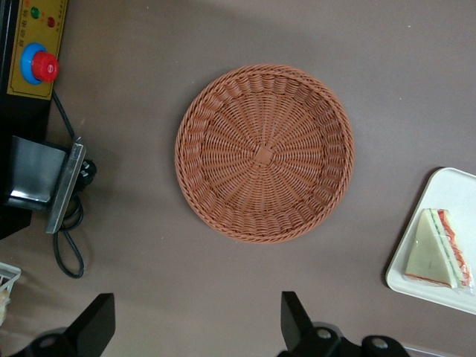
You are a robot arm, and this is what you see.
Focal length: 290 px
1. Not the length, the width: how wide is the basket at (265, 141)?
291 millimetres.
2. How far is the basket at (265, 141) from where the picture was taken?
506 millimetres.
